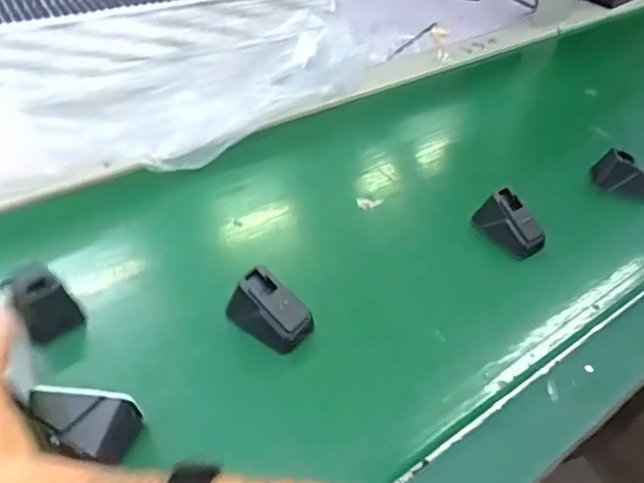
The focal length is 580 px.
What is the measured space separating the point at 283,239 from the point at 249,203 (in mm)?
127

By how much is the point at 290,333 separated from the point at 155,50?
1.253ft

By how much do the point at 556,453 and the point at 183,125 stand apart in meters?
0.48

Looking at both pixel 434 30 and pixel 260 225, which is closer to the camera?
pixel 434 30

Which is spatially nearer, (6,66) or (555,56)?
(6,66)

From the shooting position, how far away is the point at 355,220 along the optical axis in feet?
4.44

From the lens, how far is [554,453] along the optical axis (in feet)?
1.38

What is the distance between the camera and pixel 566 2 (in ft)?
3.16

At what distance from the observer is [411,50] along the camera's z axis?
85.0 cm

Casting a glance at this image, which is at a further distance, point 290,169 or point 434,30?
point 290,169

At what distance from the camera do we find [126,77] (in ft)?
2.13

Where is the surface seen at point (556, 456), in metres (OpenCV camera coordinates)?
(0.169, 0.155, 0.420)

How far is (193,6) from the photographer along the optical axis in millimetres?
660

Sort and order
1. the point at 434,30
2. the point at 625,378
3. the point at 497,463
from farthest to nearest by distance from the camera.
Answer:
the point at 434,30 → the point at 625,378 → the point at 497,463

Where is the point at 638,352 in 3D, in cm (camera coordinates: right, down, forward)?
(27.2, 9.5, 50.1)

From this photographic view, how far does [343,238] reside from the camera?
135.9 centimetres

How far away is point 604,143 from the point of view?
90.7 cm

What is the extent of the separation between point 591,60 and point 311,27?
52.8 centimetres

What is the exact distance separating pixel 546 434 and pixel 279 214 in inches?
34.42

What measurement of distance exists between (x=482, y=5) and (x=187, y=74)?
1.985 ft

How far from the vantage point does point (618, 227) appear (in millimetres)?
975

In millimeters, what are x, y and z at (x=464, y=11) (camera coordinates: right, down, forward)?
(251, -404, 1024)

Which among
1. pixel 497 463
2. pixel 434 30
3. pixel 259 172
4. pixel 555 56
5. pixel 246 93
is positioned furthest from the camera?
pixel 259 172
